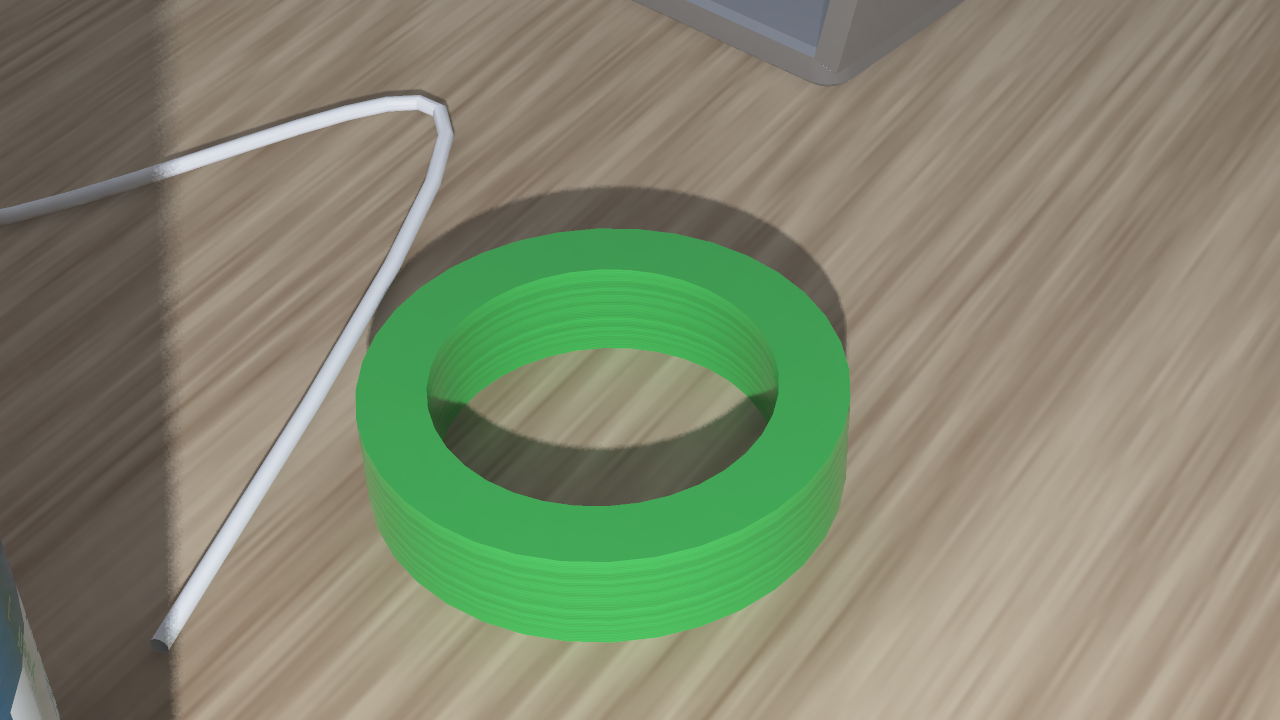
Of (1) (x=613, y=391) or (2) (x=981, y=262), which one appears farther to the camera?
(2) (x=981, y=262)

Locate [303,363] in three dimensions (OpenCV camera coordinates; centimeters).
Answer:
(-8.0, 0.1, 48.1)

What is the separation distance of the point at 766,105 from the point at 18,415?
215mm

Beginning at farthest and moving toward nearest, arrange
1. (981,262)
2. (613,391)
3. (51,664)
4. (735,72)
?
(735,72) → (981,262) → (613,391) → (51,664)

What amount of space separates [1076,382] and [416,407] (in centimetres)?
15.3

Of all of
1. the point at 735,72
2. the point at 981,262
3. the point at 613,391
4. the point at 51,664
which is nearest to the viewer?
the point at 51,664

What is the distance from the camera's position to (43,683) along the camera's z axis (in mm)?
274

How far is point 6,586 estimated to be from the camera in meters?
0.258

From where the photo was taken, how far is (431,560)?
0.418 m

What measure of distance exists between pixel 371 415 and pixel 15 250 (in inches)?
5.45

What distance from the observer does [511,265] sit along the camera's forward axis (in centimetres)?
46.9

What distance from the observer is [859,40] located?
1.806 ft

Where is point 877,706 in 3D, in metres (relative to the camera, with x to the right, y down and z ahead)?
(0.047, 0.068, 0.400)

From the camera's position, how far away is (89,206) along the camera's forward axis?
0.530m

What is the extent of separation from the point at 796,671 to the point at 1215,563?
0.307ft

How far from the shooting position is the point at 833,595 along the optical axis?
0.422 metres

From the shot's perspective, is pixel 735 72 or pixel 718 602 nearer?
pixel 718 602

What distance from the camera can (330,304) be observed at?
19.59 inches

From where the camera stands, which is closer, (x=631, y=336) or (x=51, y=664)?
(x=51, y=664)

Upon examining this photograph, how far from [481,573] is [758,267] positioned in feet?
0.341

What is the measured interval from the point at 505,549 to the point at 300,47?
23.4cm

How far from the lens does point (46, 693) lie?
0.901 ft

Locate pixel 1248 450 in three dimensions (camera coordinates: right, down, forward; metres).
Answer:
(0.135, 0.020, 0.451)
